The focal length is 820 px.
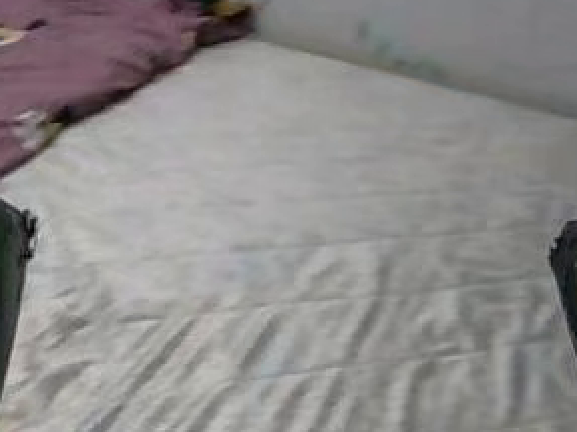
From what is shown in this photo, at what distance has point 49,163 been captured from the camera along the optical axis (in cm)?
96.2

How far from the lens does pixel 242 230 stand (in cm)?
89.4

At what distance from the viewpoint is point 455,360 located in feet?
2.473

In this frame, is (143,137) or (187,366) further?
(143,137)

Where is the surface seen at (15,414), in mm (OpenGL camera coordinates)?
(-208, -151, -614)

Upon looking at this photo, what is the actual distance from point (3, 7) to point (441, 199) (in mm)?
799

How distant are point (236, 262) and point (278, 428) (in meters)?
0.231

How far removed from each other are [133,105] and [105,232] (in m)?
0.340

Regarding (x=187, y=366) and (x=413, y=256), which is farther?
(x=413, y=256)

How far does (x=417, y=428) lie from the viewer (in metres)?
0.668

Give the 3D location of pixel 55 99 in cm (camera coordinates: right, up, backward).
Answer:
(-30.6, 15.3, -105.6)

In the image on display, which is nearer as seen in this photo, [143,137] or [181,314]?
[181,314]

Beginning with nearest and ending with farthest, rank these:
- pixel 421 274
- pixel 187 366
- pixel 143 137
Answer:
pixel 187 366, pixel 421 274, pixel 143 137

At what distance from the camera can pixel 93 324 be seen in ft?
2.357

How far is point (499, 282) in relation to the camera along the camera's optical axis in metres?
0.876

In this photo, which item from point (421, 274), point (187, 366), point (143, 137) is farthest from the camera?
point (143, 137)

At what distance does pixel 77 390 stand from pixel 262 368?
15.5 cm

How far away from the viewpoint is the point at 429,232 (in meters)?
0.948

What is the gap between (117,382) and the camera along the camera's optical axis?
2.165 feet

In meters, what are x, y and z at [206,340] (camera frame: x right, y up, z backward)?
(-0.073, -0.109, -0.722)

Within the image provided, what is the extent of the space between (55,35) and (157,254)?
57.3cm

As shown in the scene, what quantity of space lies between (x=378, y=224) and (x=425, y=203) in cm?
8.6

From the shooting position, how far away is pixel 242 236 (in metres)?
0.881
